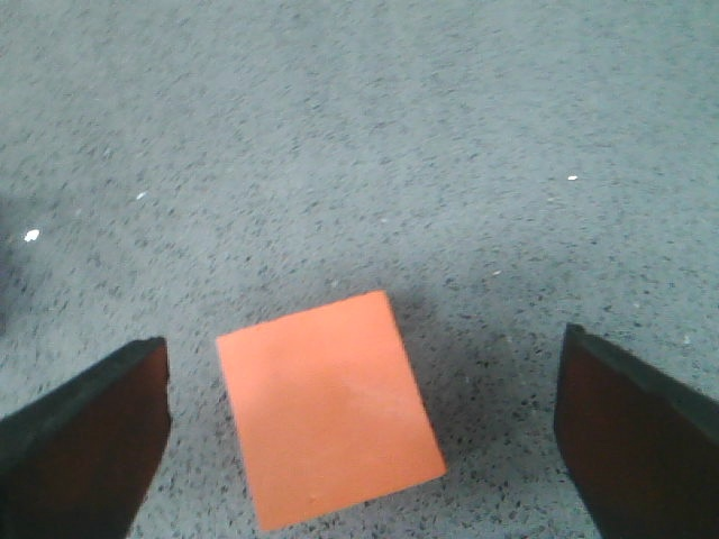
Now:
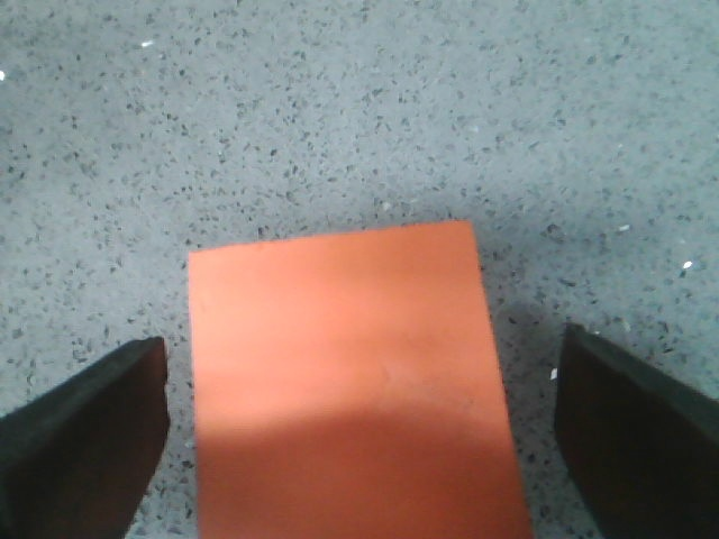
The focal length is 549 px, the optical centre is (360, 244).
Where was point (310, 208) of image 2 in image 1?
[281, 294]
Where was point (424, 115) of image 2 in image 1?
[349, 215]
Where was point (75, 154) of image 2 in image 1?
[102, 284]
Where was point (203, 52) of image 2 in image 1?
[185, 195]
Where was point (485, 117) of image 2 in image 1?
[392, 211]
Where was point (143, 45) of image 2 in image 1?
[139, 196]
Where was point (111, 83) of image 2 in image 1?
[120, 228]
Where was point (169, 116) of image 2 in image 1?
[167, 245]
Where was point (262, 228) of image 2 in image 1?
[248, 314]
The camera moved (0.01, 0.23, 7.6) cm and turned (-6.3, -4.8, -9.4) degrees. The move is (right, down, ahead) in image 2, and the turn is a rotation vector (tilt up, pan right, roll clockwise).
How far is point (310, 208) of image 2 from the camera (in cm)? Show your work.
In image 1: (281, 294)
Lens distortion: small
Corrected for the turn = (281, 294) rotated by (6.3, 4.8, 9.4) degrees = (325, 224)
Disparity in y = 224 - 208 = 16 px
Pixels from centre = 224 - 244 = -20 px
Depth = (focal length · move down - pixels from centre · move ahead) / disparity = (549 · 0.23 - (-20) · 7.6) / 16 = (126.27 - (-152)) / 16 = 278.27 / 16 = 17.4 cm
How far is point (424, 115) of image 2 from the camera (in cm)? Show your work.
In image 1: (349, 215)
Lens distortion: small
Corrected for the turn = (349, 215) rotated by (6.3, 4.8, 9.4) degrees = (405, 156)
Disparity in y = 156 - 115 = 41 px
Pixels from centre = 156 - 244 = -88 px
Depth = (focal length · move down - pixels from centre · move ahead) / disparity = (549 · 0.23 - (-88) · 7.6) / 41 = (126.27 - (-668.8)) / 41 = 795.07 / 41 = 19.4 cm
